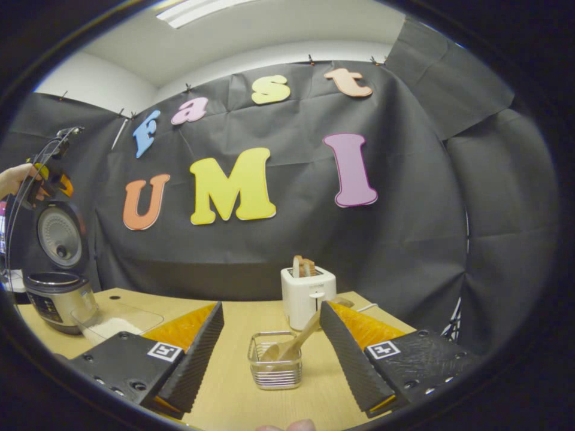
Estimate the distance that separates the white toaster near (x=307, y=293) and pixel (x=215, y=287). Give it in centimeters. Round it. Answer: Approximately 43 cm.
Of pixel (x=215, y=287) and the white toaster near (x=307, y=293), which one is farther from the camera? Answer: Pixel (x=215, y=287).
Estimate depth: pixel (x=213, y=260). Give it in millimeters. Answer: Approximately 674 mm.
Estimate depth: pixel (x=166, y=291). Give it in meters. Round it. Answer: Approximately 0.69 m.
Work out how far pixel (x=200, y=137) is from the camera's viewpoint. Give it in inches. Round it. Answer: Approximately 32 in.
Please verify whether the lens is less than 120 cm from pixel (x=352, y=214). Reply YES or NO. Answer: YES.
